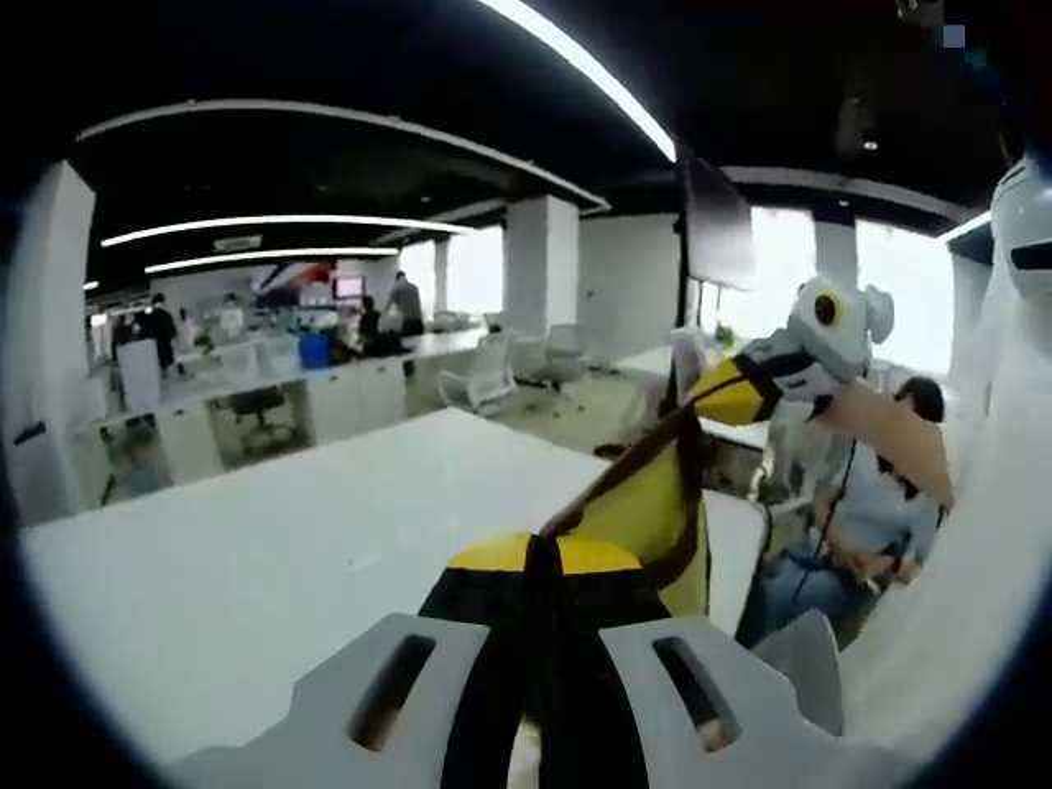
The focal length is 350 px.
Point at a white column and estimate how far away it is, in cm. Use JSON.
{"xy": [543, 239], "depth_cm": 427.4}
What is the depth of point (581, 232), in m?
5.220
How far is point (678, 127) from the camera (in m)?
2.393
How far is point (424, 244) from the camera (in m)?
6.130
